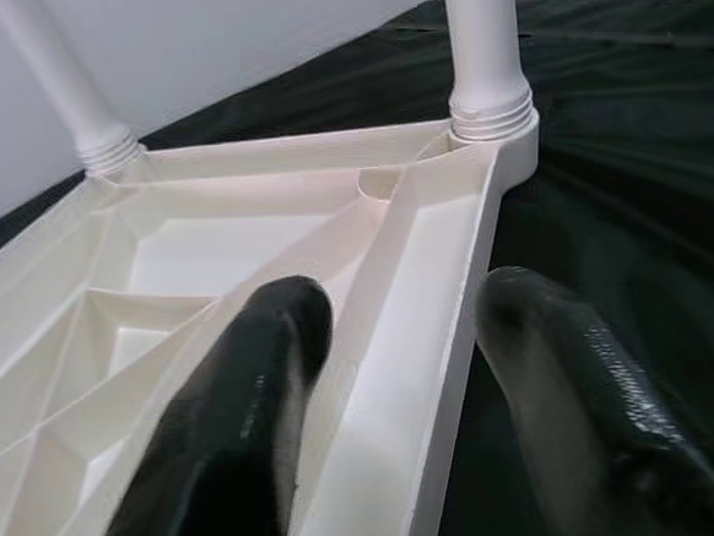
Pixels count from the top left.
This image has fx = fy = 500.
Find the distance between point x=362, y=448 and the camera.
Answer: Approx. 0.157 meters
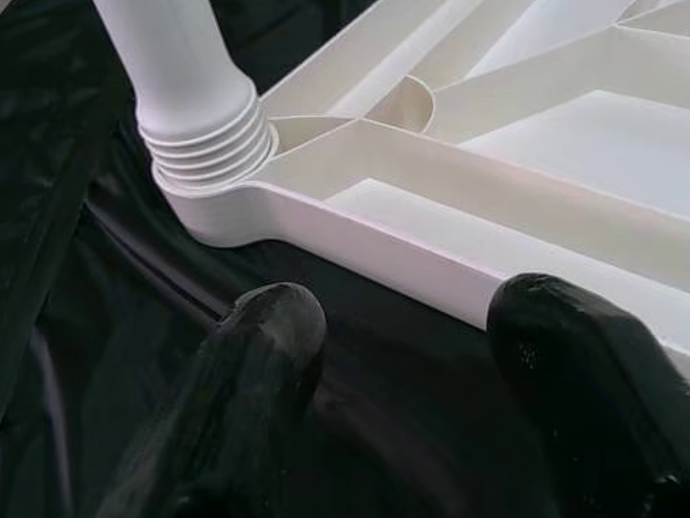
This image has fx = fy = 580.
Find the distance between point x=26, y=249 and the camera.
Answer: Approx. 0.240 meters
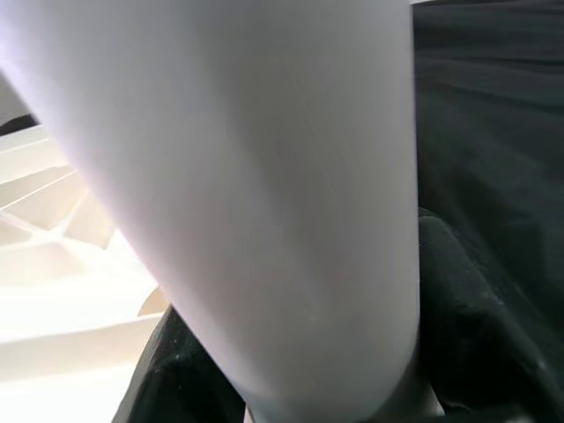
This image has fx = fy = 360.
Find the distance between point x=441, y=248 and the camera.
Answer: Approx. 0.064 meters
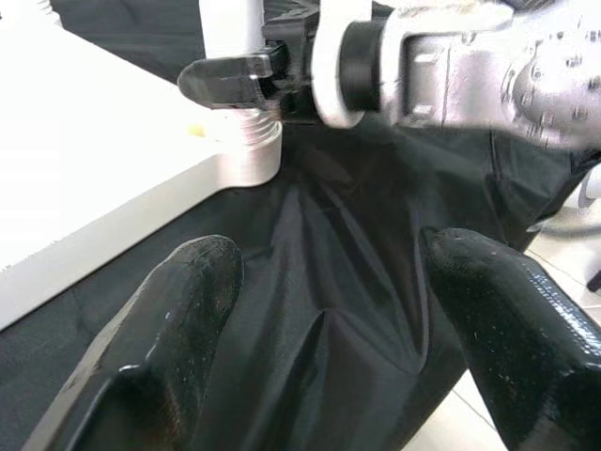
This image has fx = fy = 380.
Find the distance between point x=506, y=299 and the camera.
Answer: Approx. 0.067 meters
